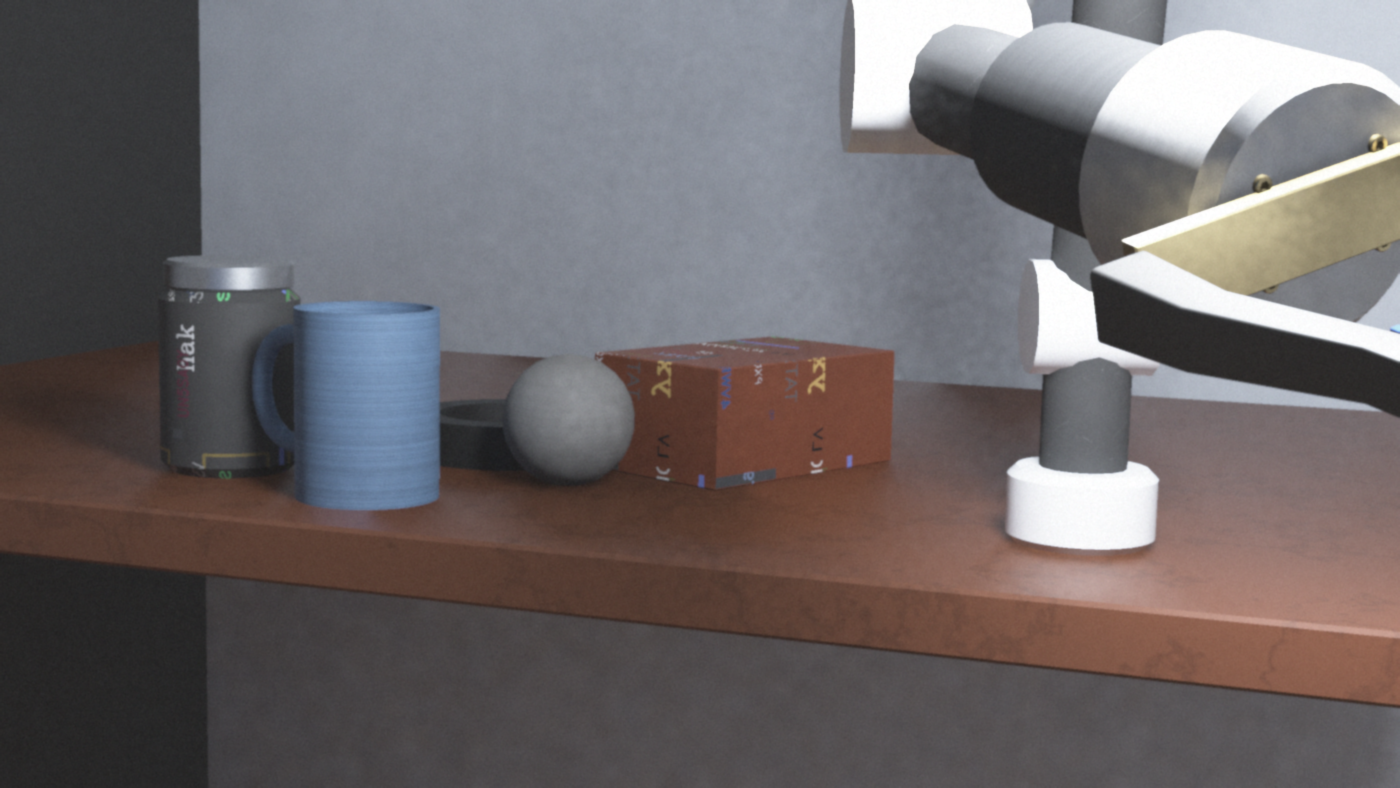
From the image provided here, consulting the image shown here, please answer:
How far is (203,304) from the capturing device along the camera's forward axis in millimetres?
995

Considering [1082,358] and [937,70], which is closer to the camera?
[937,70]

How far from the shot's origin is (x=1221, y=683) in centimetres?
77.1

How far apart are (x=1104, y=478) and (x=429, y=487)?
326mm

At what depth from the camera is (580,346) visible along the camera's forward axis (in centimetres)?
158.8

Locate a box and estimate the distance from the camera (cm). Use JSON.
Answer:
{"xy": [754, 409], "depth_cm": 102.3}

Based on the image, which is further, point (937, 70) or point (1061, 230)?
point (1061, 230)

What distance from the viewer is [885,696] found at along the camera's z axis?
1536 mm

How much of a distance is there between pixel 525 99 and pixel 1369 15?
645mm

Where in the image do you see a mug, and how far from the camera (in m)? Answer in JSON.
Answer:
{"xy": [358, 403], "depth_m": 0.932}

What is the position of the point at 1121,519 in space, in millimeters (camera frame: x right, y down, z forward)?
(187, 56, 869)

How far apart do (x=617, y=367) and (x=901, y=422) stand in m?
0.28

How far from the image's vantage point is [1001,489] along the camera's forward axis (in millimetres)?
1032

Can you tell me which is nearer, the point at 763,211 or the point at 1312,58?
the point at 1312,58

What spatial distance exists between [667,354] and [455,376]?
41.8 cm

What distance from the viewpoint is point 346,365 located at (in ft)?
3.05

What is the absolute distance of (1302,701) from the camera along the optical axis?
4.692 feet

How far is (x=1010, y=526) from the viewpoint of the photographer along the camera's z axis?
89.4 cm

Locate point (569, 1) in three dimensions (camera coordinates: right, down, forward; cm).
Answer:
(-10.4, -31.2, 155.5)
